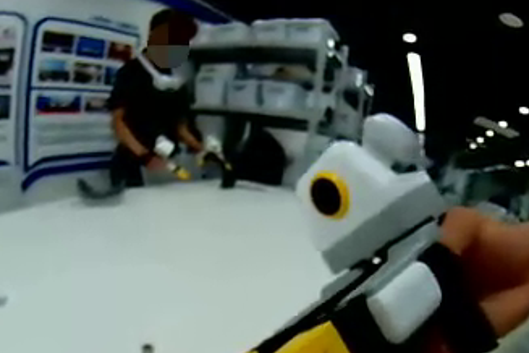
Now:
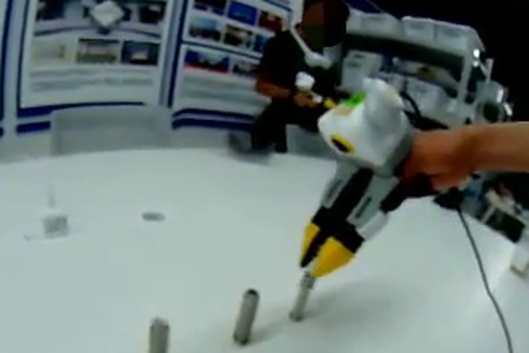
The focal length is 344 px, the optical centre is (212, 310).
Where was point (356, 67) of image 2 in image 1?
[209, 81]
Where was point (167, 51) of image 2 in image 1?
[18, 100]
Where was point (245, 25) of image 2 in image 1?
[93, 59]
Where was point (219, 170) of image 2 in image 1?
[64, 228]
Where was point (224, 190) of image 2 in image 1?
[70, 249]
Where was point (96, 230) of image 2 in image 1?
out of view
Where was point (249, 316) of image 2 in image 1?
out of view
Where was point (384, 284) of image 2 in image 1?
[247, 319]
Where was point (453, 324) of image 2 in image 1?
hidden
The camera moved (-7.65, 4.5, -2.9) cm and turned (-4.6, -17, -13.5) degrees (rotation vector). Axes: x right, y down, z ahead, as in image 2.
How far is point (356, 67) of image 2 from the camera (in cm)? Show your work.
Same point in image 1: (209, 81)
Lens distortion: too large to triangulate
Depth ≈ 208.1 cm
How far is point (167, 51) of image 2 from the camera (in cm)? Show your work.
Same point in image 1: (18, 100)
Lens distortion: too large to triangulate
Depth ≈ 175.2 cm
